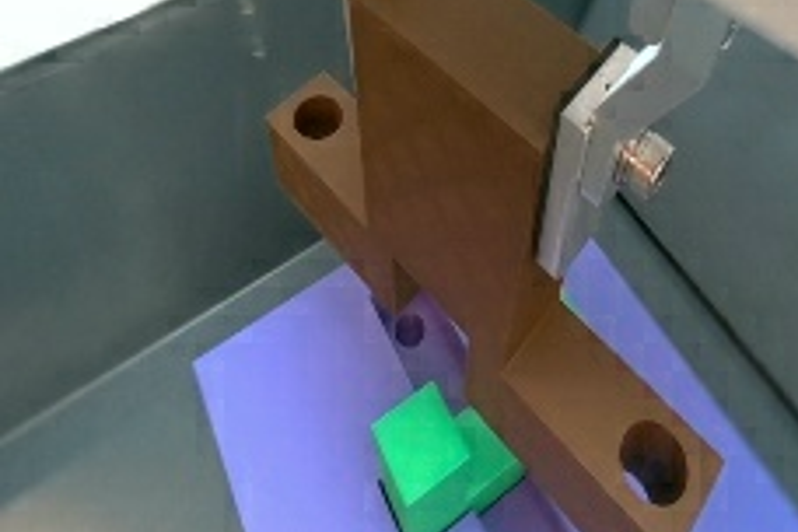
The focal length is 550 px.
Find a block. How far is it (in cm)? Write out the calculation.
Position in the image: (425, 460)
Opposite edges: (394, 409), (451, 522)
Span in pixels = √((451 − 394)² + (522 − 409)²) = 127 px
Actual span ≈ 5.3 cm
Depth = focal length × actual span / span in pixels = 550 × 5.3 / 127 = 23.0 cm
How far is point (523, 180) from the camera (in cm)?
11.8
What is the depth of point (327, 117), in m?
0.223
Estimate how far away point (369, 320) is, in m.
0.310
